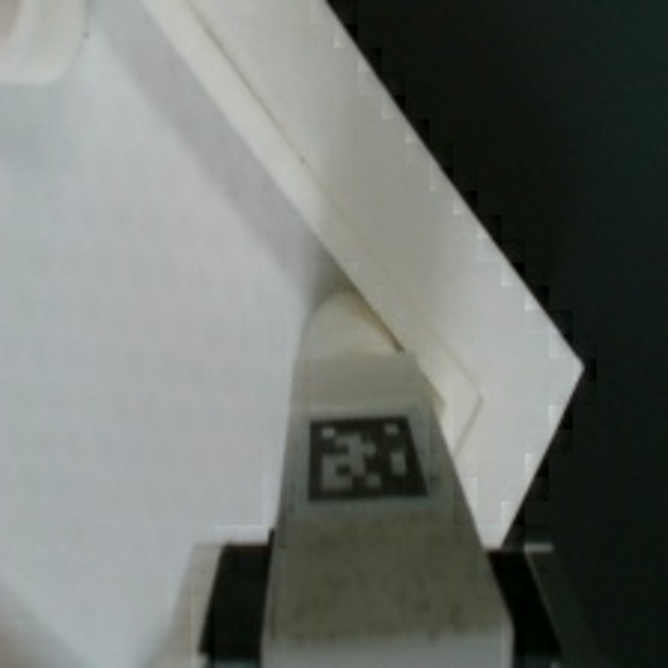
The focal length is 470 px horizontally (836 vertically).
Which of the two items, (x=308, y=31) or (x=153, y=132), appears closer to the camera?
(x=308, y=31)

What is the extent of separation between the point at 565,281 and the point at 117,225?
14.4 centimetres

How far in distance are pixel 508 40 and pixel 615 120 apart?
0.038 meters

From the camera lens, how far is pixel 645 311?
0.158m

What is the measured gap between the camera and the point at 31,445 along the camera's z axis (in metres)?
0.157

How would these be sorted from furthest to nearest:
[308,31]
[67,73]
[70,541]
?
[70,541] > [67,73] > [308,31]

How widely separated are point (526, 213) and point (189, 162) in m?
0.107

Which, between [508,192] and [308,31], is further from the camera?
[508,192]

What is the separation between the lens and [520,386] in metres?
0.132

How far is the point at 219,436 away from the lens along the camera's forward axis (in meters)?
0.159

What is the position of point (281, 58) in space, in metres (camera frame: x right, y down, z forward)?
(-0.014, -0.038, 0.116)

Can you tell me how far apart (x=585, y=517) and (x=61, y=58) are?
0.187 meters

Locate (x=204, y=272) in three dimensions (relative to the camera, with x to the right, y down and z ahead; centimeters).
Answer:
(-4.3, -1.0, 15.0)

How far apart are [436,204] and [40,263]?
122 millimetres

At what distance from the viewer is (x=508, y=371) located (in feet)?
0.430

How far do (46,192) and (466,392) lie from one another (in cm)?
13.0

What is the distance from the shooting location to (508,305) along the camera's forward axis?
0.128 metres

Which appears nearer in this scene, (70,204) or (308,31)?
(308,31)

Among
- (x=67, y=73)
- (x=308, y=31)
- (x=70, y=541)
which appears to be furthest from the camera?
(x=70, y=541)

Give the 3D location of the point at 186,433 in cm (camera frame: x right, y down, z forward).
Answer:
(-5.1, 2.0, 15.8)

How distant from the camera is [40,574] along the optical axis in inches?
6.46

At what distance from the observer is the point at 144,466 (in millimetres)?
160

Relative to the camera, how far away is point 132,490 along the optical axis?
161 mm
